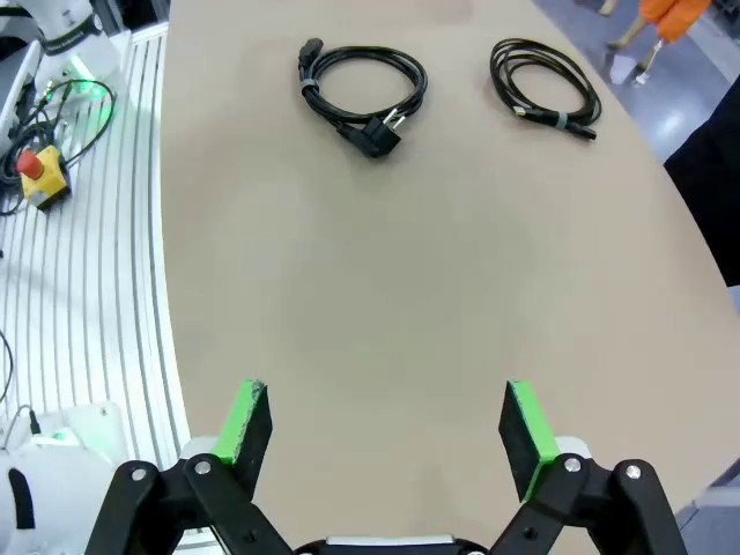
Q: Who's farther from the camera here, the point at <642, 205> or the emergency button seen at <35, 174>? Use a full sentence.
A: Between the point at <642, 205> and the emergency button seen at <35, 174>, the more distant from the lens is the emergency button seen at <35, 174>.
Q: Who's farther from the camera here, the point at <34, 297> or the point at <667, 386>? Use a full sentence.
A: Between the point at <34, 297> and the point at <667, 386>, the more distant from the lens is the point at <34, 297>.
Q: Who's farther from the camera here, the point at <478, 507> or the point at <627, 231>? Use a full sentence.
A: Between the point at <478, 507> and the point at <627, 231>, the more distant from the lens is the point at <627, 231>.
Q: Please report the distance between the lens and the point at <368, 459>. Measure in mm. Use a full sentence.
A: The range from the camera to the point at <368, 459> is 308 mm.
